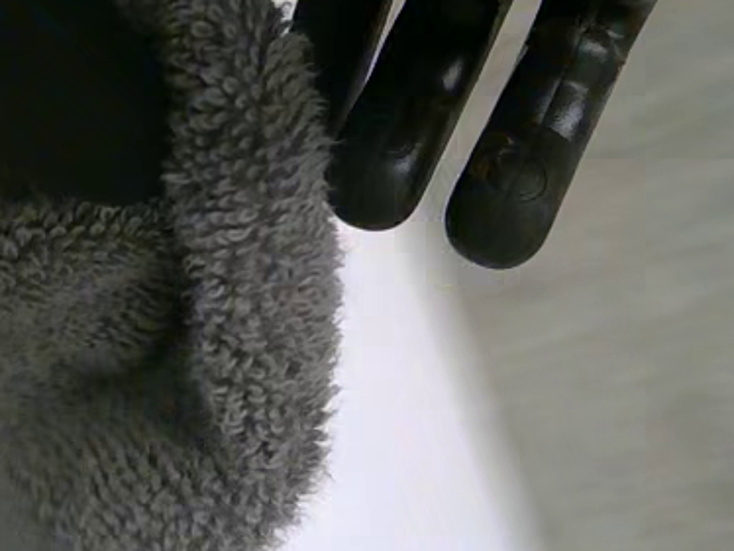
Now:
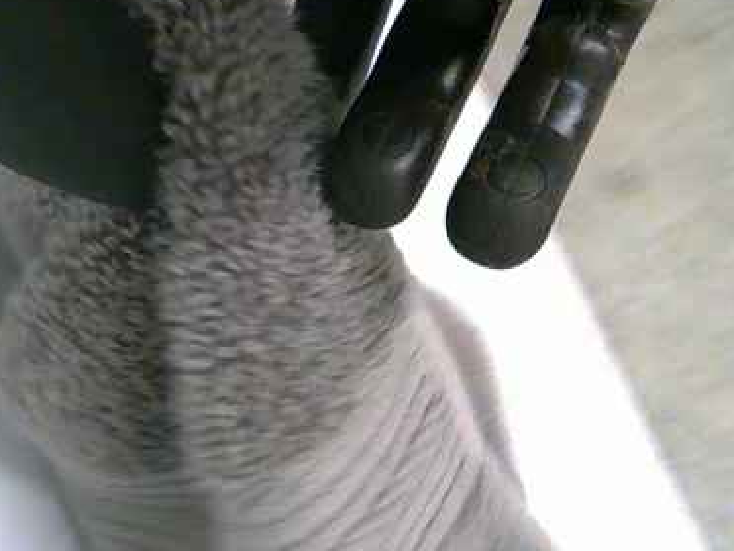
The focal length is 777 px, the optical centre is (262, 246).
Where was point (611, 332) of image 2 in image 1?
[500, 439]
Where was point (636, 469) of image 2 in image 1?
out of view
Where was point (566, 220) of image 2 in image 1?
[468, 319]
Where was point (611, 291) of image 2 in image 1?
[504, 397]
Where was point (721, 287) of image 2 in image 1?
[610, 409]
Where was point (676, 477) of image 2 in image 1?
out of view
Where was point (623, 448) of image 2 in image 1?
out of view
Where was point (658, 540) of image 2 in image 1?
out of view
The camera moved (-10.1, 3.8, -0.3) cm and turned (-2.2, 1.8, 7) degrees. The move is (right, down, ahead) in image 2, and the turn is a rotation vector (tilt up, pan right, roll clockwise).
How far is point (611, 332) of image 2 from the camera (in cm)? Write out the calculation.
Match in image 1: (500, 439)
Lens distortion: small
Without the rotation = (500, 439) rotated by (2.2, -1.8, -7) degrees = (491, 378)
Parallax in x = 491 - 611 = -120 px
Pixels from centre = 491 - 262 = 229 px
Depth = (focal length × move right - pixels from centre × move ahead) / parallax = (777 × (-10.1) - 229 × (-0.3)) / (-120) = (-7847.7 - (-68.7)) / (-120) = -7779 / (-120) = 64.8 cm
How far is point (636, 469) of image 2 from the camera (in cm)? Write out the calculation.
Match in image 1: out of view, so can't triangulate
Depth ≈ 64.9 cm
